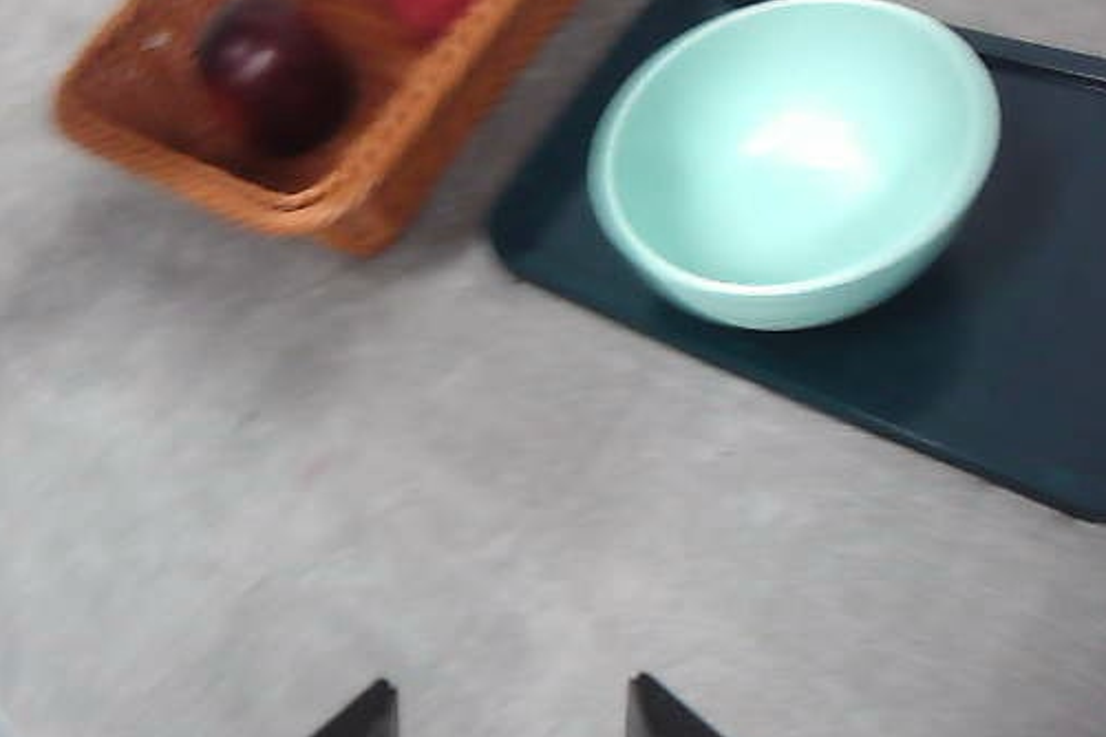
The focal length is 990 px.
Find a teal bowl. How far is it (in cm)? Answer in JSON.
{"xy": [791, 159], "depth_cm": 37.4}
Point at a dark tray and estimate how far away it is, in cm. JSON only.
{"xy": [1036, 362], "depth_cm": 31.8}
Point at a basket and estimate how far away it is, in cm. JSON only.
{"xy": [133, 104], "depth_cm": 47.0}
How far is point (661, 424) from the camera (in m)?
0.355
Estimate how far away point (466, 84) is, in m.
0.409
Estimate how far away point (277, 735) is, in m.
0.349
